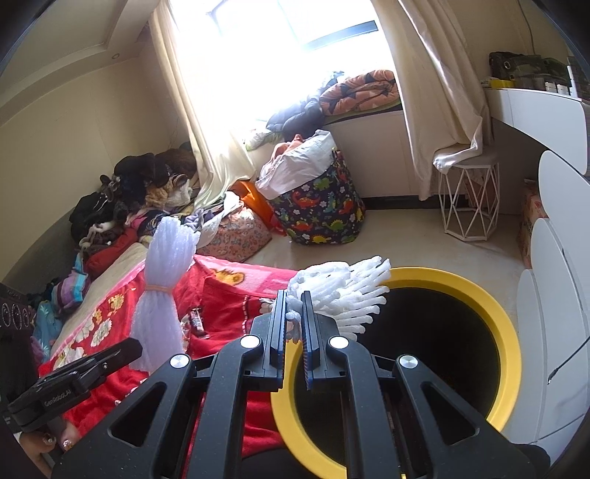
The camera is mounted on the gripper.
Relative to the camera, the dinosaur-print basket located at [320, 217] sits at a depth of 1.22m.
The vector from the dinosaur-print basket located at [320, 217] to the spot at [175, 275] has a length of 1.07m.
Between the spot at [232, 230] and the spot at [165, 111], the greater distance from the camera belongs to the spot at [165, 111].
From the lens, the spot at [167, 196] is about 1.59m away.
